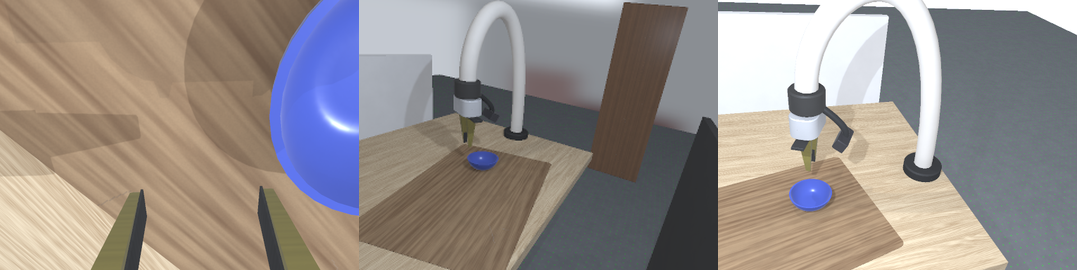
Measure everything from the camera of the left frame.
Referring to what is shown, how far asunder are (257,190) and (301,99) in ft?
0.151

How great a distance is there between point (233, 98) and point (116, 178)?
0.058 m

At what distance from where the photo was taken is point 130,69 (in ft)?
0.388

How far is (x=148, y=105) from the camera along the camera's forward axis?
0.408 feet

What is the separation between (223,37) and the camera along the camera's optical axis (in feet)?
0.365

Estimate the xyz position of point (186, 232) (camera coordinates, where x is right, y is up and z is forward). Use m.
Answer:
(0.003, -0.043, 0.153)

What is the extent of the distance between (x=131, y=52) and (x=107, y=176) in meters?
0.052

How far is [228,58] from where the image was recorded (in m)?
0.115

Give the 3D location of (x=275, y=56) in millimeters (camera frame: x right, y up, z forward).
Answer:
(32, 26, 113)

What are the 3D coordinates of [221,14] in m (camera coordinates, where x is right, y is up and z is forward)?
(0.013, 0.038, 0.108)

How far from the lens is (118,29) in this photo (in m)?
0.112

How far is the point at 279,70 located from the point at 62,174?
0.316ft

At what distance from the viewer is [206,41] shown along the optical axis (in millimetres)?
112

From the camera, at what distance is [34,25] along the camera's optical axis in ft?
0.370

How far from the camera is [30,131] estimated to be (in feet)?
0.433

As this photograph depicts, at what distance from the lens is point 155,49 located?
114 millimetres
